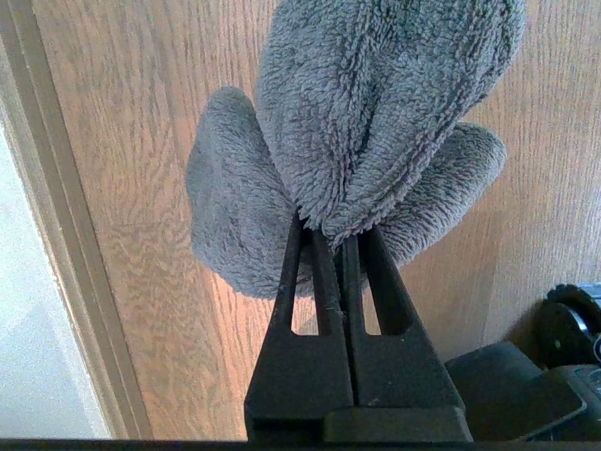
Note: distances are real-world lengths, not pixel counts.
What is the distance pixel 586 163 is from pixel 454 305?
23.0 centimetres

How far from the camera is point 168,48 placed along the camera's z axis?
413mm

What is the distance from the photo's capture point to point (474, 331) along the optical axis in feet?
1.849

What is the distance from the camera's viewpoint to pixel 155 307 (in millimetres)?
539

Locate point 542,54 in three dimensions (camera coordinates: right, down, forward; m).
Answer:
(0.248, -0.176, 0.422)

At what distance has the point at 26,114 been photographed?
15.10 inches

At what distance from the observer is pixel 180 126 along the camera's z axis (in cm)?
44.4

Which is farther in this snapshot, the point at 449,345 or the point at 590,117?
the point at 449,345

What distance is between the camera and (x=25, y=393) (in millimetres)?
392

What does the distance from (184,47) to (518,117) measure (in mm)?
361

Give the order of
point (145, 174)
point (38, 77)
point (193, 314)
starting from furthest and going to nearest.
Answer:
point (193, 314)
point (145, 174)
point (38, 77)

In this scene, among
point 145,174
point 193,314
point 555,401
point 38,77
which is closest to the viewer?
point 555,401

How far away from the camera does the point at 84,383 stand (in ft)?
1.599

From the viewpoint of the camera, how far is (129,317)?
1.789ft

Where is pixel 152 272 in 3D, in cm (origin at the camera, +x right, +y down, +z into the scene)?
(-18.9, 6.1, 51.7)

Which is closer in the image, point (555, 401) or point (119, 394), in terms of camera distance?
point (555, 401)

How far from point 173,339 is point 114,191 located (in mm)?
221

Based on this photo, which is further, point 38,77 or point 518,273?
point 518,273

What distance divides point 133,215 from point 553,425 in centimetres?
46.9

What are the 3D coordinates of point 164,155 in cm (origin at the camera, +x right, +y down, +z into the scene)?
(-15.2, -7.8, 45.6)

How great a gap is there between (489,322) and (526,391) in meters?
0.197

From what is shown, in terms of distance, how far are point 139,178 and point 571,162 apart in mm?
496

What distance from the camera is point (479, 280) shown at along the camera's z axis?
53.1 centimetres
